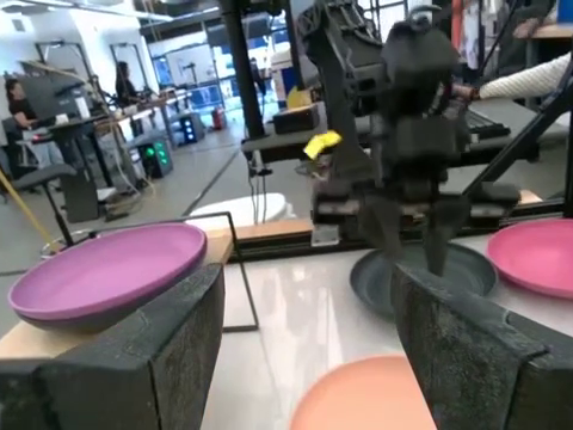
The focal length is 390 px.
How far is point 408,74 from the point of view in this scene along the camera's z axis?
0.33 metres

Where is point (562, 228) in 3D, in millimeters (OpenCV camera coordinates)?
(415, 21, 589)

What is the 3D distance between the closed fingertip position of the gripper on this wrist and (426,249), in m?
0.28

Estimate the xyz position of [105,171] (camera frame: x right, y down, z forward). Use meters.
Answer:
(-1.720, -0.414, 3.611)

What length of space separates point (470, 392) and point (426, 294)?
0.02 meters

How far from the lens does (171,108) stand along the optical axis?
4620 mm

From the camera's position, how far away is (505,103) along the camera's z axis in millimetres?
1211

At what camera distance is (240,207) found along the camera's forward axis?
1.50 metres

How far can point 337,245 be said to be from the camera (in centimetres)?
69.3

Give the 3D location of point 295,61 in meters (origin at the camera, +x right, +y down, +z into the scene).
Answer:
(0.021, -0.365, 0.923)

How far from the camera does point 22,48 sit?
424.9 cm

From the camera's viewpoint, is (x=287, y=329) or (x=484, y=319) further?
(x=287, y=329)

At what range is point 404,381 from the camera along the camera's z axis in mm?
402

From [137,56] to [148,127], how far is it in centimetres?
88.3

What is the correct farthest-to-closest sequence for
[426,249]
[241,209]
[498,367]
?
[241,209] → [426,249] → [498,367]

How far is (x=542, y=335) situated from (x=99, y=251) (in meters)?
0.46

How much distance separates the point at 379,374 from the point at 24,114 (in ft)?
12.75

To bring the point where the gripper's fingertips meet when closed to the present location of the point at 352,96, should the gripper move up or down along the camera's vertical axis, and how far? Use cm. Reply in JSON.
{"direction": "up", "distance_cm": 15.0}

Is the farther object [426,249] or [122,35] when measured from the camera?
[122,35]

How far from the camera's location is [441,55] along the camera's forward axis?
335 millimetres

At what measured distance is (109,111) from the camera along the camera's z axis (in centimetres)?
340.9

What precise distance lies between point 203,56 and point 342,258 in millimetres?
4454

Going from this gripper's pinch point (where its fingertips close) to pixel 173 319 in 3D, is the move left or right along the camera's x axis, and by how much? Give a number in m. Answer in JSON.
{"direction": "left", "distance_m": 0.027}

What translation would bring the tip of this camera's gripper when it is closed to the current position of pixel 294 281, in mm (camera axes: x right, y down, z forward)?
(6, 88, 523)

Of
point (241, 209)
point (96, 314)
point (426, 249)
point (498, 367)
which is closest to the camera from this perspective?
point (498, 367)

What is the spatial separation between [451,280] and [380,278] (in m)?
0.10

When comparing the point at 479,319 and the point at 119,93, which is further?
the point at 119,93
